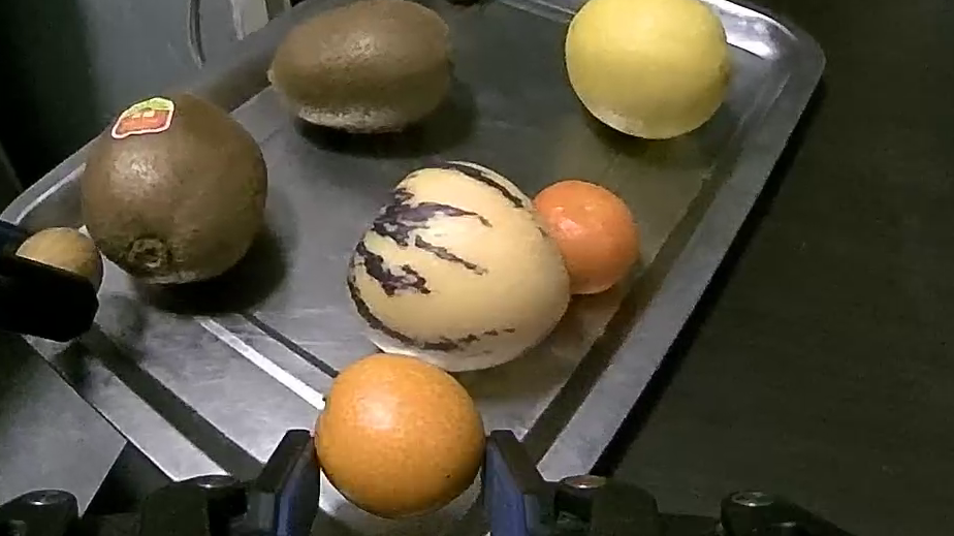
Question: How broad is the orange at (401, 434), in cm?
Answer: 3.1 cm

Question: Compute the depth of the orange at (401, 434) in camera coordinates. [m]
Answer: 0.136 m

